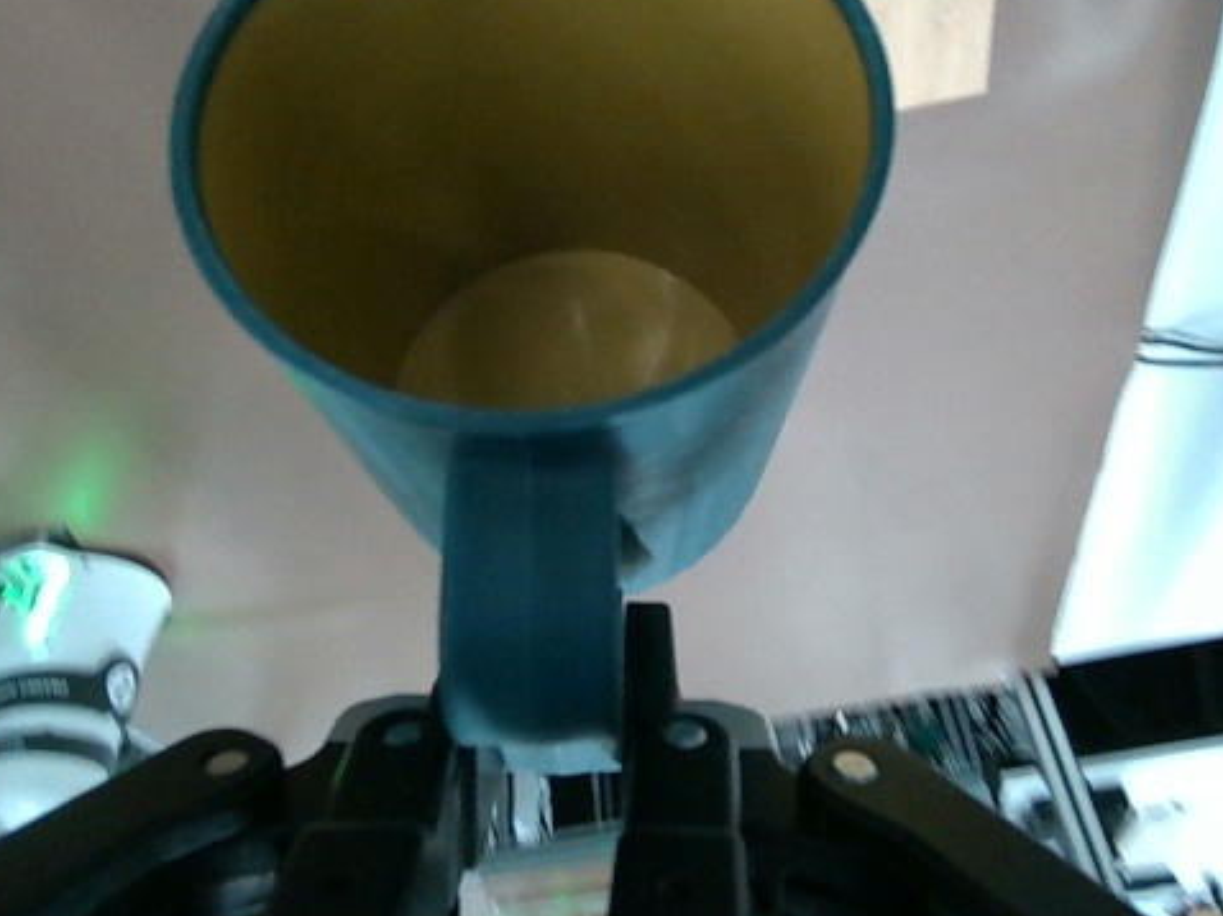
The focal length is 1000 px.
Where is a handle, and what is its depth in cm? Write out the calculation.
Position in the image: (533, 525)
Edge pixels: (441, 605), (623, 605)
Size in the image = 623 - 441 = 182 px
Physical size ≈ 1.9 cm
Depth = focal length · physical size / size in the image = 1000 · 1.9 / 182 = 10.4 cm
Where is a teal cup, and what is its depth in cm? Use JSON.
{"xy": [533, 129], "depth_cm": 17.3}
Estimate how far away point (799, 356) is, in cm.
11.5
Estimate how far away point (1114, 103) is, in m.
0.660
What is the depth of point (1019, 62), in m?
0.626
